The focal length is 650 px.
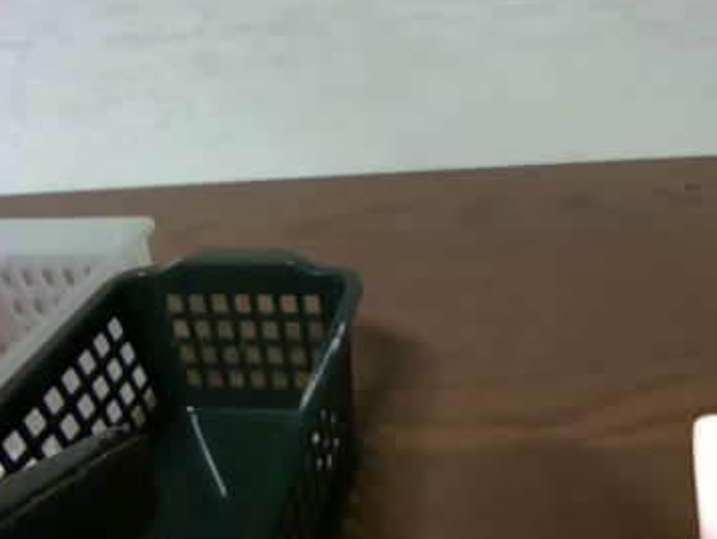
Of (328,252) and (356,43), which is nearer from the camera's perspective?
(328,252)

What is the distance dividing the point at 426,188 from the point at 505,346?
23.4 cm

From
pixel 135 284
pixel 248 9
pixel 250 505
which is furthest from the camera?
pixel 248 9

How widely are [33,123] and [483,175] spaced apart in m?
0.415

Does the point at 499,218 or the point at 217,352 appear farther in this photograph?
the point at 499,218

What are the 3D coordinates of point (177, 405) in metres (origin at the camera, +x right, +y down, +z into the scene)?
(-0.095, 0.072, 0.369)

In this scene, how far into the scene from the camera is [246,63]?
22.77 inches

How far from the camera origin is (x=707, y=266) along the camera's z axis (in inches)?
16.63

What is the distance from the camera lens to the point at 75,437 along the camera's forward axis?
30.7 cm

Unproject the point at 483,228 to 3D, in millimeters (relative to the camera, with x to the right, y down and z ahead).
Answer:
(100, -33, 509)

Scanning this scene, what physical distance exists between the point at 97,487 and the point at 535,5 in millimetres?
524

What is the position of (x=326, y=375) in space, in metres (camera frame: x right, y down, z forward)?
(-0.012, 0.042, 0.265)

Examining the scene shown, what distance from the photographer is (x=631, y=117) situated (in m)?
0.559

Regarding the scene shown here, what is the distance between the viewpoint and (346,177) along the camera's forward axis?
62.2cm

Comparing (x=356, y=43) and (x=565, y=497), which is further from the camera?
(x=356, y=43)

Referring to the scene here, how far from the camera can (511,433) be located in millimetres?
325

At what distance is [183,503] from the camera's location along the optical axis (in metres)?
0.319

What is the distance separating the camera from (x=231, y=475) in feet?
1.083

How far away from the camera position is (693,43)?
51.5 cm

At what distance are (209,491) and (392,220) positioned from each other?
0.908ft

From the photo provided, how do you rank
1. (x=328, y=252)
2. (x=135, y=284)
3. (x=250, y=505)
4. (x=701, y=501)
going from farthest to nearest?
(x=328, y=252), (x=135, y=284), (x=250, y=505), (x=701, y=501)

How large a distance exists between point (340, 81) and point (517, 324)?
0.289 metres

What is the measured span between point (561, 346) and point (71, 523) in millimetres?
328
